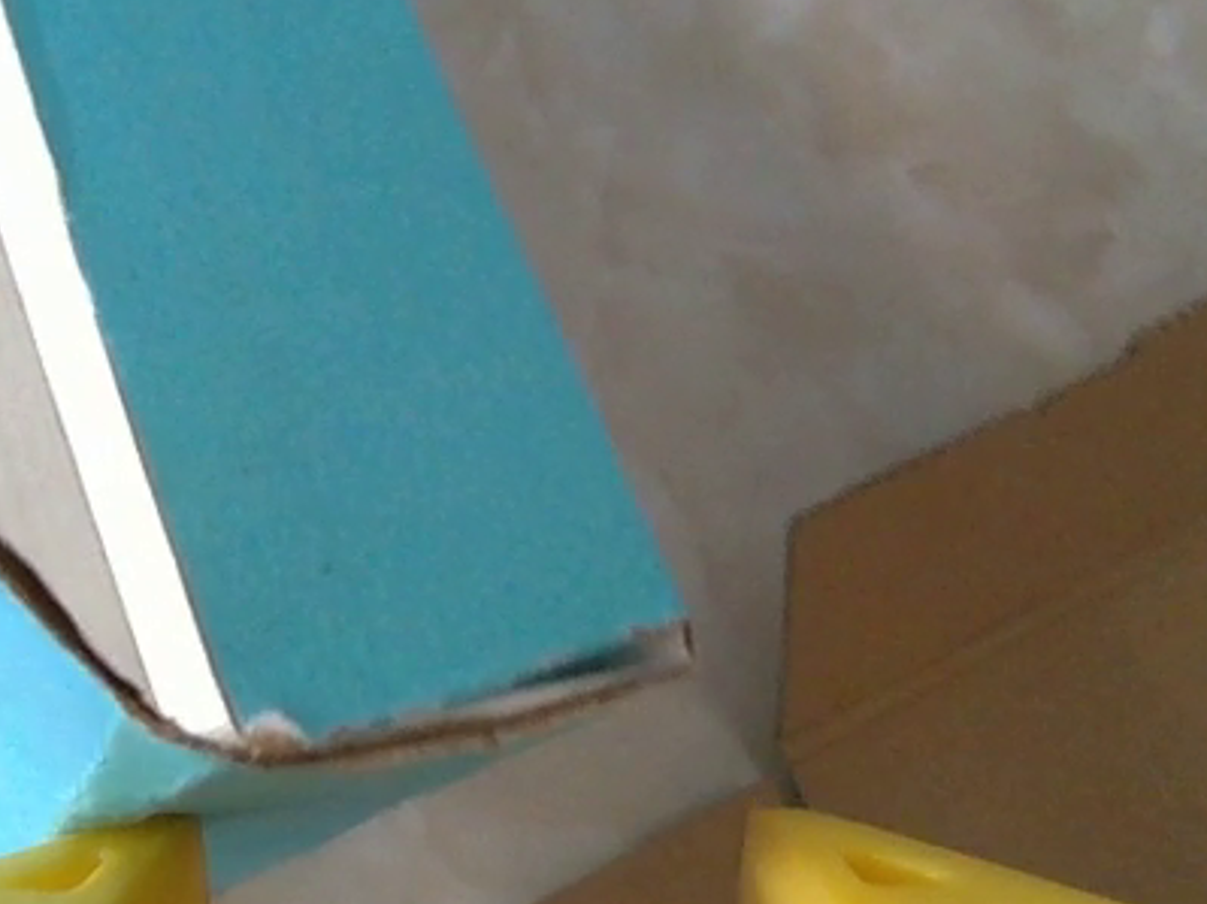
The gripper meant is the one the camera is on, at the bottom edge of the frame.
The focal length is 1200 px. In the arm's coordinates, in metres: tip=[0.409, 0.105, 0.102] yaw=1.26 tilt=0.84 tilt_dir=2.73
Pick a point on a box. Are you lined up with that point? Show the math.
Box: at (1108, 645)
Spot straight below the gripper: (402, 889)
Gap right in the image ≈ 0.115 m
Gap up in the image ≈ 0.037 m
Image right, in the arm's axes = (cos(yaw), sin(yaw)) = (cos(1.26), sin(1.26)) = (0.306, 0.952)
Image up, in the arm's axes = (-sin(yaw), cos(yaw)) = (-0.952, 0.306)
Move = gap right × image right + gap up × image up = 0.115 × (0.306, 0.952) + 0.037 × (-0.952, 0.306) = (0.000, 0.121) m
Goal = tip + move = (0.409, 0.105) + (0.000, 0.121) = (0.409, 0.226) m
Length of the move = √(0.000² + 0.121²) = 0.121 m
Lined up (within 0.02 m)? 0.121 ≥ 0.02, so no
